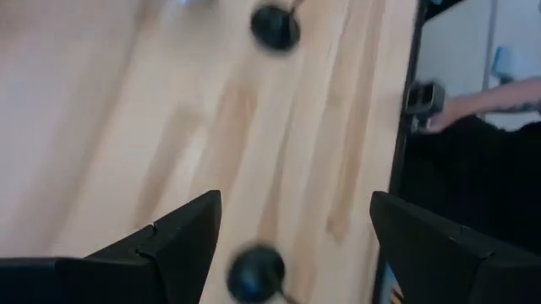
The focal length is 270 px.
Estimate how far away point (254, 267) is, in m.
0.305
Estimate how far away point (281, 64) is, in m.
0.357
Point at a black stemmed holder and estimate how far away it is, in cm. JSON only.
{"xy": [256, 274], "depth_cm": 30.6}
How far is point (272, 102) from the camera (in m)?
0.345
